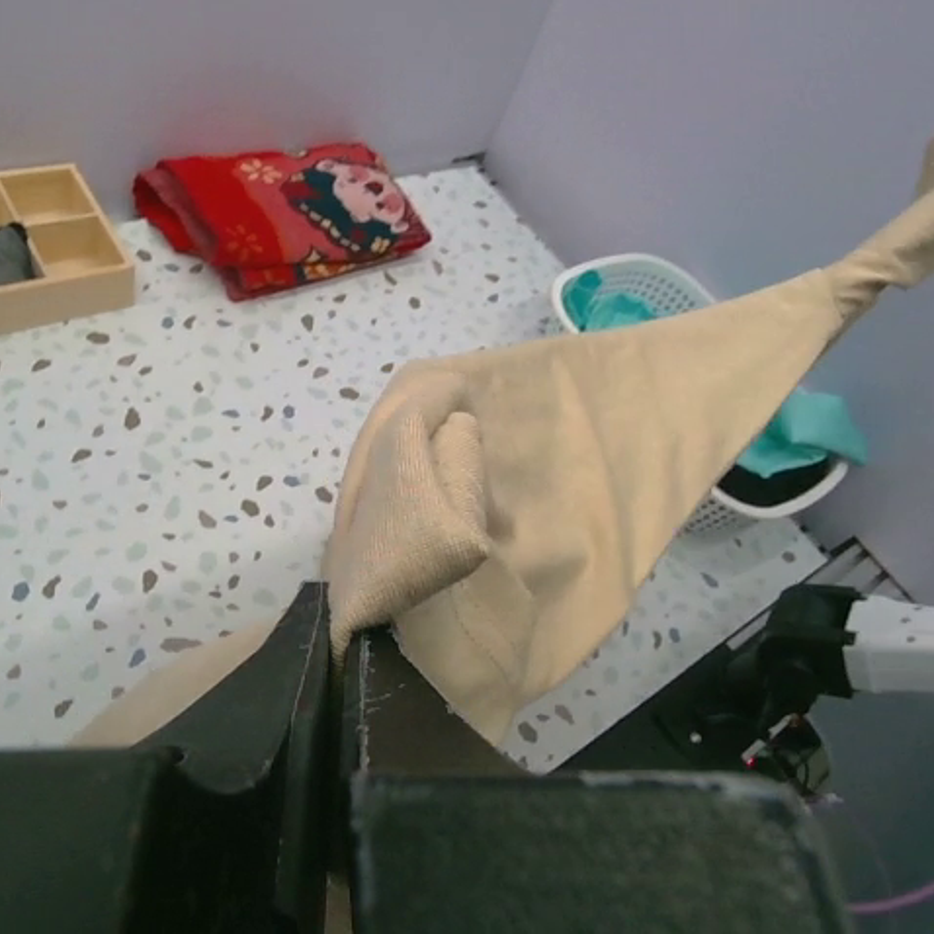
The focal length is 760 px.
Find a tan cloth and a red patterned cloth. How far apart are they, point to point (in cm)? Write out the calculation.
Tan cloth: pixel (520, 483), depth ≈ 23.0 cm
Red patterned cloth: pixel (282, 221), depth ≈ 82.6 cm
Gap across the image ≈ 31.5 cm
Depth gap = 82.6 - 23.0 = 59.6 cm
Straight-line distance = √(gap across the image² + depth gap²) = √(31.5² + 59.6²) = 67.4 cm
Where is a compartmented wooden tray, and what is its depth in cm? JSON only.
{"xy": [86, 278], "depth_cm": 70.9}
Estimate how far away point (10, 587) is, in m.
0.581
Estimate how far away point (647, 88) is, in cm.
91.3
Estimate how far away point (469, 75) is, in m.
1.002
